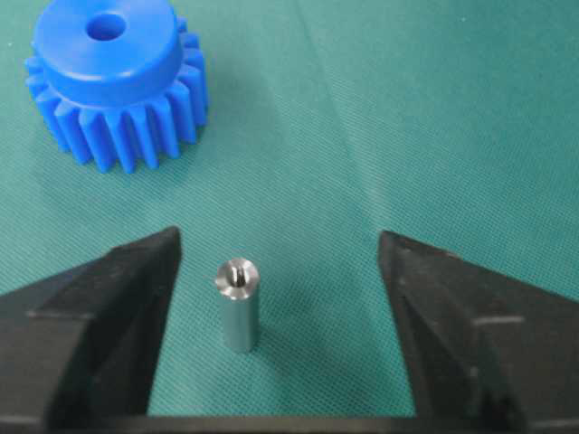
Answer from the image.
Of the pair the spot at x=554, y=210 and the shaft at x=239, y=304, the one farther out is the spot at x=554, y=210.
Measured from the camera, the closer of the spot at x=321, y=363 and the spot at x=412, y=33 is the spot at x=321, y=363.
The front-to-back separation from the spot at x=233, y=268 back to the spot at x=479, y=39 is 0.12m.
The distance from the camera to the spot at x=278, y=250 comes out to 0.21m.
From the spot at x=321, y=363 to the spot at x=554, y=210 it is 0.11m.
